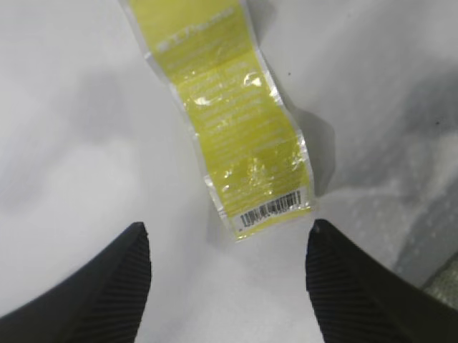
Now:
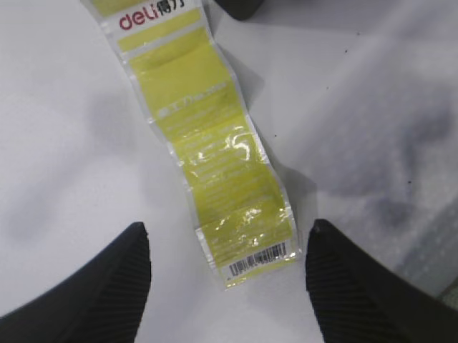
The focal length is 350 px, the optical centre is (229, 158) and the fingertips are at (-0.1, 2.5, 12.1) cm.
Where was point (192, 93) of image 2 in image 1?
[195, 23]
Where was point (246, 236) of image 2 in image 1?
[258, 183]
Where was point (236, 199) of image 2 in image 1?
[247, 143]
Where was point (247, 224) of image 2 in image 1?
[259, 170]
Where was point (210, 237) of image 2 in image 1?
[219, 185]
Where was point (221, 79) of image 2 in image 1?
[228, 4]
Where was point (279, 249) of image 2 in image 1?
[293, 197]
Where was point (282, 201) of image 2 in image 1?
[297, 145]
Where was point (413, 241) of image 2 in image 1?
[439, 188]
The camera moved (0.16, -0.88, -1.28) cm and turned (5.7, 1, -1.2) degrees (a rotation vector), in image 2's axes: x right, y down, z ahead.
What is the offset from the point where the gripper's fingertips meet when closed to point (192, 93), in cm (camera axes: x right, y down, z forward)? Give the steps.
In image 1: (195, 23)
Lens distortion: small
Corrected for the turn = (195, 23) rotated by (-5.7, -1, 1.2) degrees = (192, 61)
Parallax in y = 61 − 93 = -32 px
Pixels from centre = 61 − 158 = -97 px
Depth = (focal length × move down − pixels from centre × move ahead) / parallax = (350 × (-0.88) − (-97) × (-1.28)) / (-32) = (-308 − 124.16) / (-32) = -432.16 / (-32) = 13.5 cm
Right of the camera = (x − centre x) × depth / focal length = (192 − 229) × 13.5 / 350 = -1.4 cm
Down from the camera = (y − centre y) × depth / focal length = (93 − 158) × 13.5 / 350 = -2.5 cm
From the fingertips = (right, down, depth) − fingertips = (-1.4, -2.5, 13.5) − (-0.1, 2.5, 12.1) = (-1.3, -5.0, 1.4) cm
Would the fingertips close on that exact spot? no
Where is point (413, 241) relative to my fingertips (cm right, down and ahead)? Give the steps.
In image 1: (439, 188)
Lens distortion: small
Corrected for the turn = (439, 188) rotated by (-5.7, -1, 1.2) degrees = (433, 227)
Parallax in x = 433 − 413 = 20 px
Pixels from centre = 433 − 229 = 204 px
Depth = (focal length × move right − pixels from centre × move ahead) / parallax = (350 × 0.16 − 204 × (-1.28)) / 20 = (56 − (-261.12)) / 20 = 317.12 / 20 = 15.9 cm
Right of the camera = (x − centre x) × depth / focal length = (413 − 229) × 15.9 / 350 = 8.4 cm
Down from the camera = (y − centre y) × depth / focal length = (241 − 158) × 15.9 / 350 = 3.8 cm
From the fingertips = (right, down, depth) − fingertips = (8.4, 3.8, 15.9) − (-0.1, 2.5, 12.1) = (8.5, 1.3, 3.8) cm
Would the fingertips close on that exact spot? no
